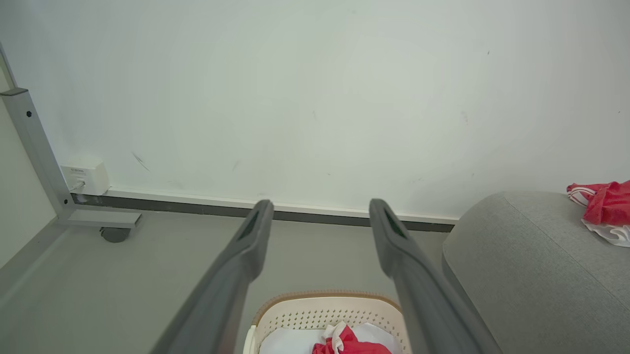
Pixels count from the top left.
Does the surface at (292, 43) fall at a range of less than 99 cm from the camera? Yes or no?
Yes
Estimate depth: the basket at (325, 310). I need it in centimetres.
47.7 cm
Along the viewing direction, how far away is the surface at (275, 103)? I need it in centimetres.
62.5 cm
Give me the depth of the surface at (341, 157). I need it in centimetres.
72.6 cm
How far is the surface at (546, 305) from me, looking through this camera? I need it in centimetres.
39.5 cm
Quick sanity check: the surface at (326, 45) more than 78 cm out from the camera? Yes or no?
No
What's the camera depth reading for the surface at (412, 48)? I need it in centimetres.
57.8 cm
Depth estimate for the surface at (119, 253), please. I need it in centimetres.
61.3 cm
